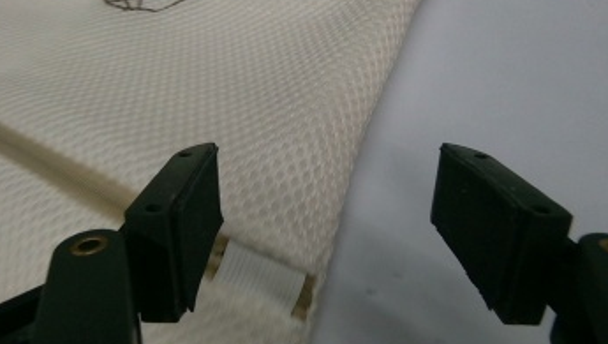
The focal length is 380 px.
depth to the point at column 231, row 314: 10 cm
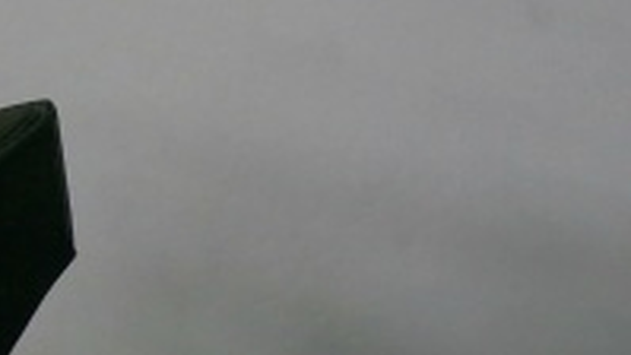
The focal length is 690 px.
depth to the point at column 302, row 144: 16 cm
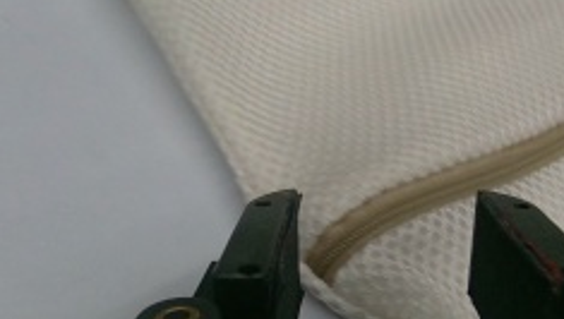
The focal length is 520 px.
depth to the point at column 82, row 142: 16 cm
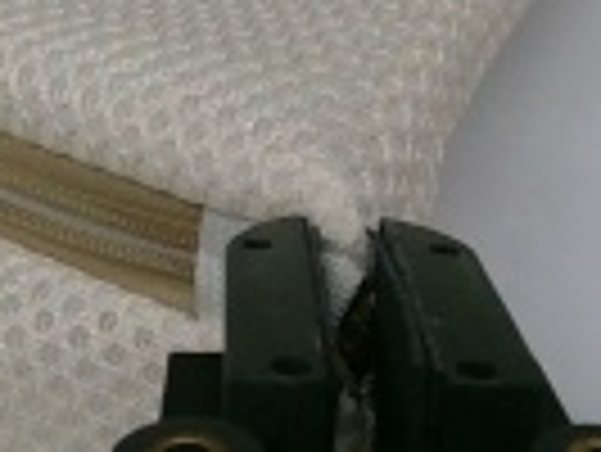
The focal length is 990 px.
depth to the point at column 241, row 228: 11 cm
